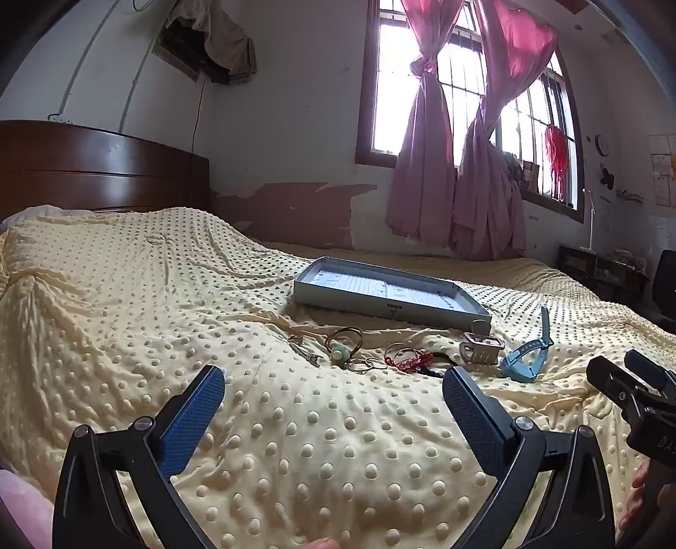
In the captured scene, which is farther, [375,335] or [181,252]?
[181,252]

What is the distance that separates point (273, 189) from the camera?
1.347m

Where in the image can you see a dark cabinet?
(599, 270)

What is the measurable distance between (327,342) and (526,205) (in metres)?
1.650

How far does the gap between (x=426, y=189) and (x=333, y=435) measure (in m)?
1.318

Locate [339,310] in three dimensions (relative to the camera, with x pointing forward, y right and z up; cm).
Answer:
(42.2, 0.8, -2.6)

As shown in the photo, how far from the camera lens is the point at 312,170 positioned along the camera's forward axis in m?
1.307

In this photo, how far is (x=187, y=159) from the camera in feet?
3.374

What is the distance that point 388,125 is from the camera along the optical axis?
4.117ft

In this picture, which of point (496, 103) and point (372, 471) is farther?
point (496, 103)

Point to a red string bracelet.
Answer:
(412, 360)

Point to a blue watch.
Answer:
(526, 357)

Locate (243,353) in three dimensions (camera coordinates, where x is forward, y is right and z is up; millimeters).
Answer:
(259, -95, -62)

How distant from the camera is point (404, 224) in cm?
128.8

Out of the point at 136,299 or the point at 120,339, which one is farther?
the point at 136,299

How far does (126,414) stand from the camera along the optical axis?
0.151 meters

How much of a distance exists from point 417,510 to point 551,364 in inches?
12.29

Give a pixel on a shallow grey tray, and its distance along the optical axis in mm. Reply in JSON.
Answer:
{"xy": [320, 297], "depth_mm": 413}

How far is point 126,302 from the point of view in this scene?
0.968 ft

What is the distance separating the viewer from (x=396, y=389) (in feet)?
0.766

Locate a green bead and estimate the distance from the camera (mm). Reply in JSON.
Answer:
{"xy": [340, 354], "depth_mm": 306}

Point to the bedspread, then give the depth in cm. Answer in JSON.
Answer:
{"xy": [126, 304], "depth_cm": 29.2}

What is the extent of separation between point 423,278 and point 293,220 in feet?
3.167
